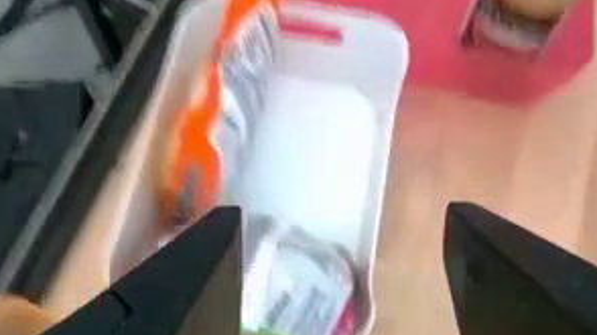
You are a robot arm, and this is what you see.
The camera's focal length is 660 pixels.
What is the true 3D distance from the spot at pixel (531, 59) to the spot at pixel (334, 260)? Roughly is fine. 19 cm
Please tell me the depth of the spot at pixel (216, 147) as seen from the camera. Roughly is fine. 34 cm
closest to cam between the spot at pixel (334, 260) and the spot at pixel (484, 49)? The spot at pixel (334, 260)
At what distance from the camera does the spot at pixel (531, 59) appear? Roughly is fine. 42 cm
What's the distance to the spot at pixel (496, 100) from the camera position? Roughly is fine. 46 cm
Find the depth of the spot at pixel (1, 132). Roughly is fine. 83 cm
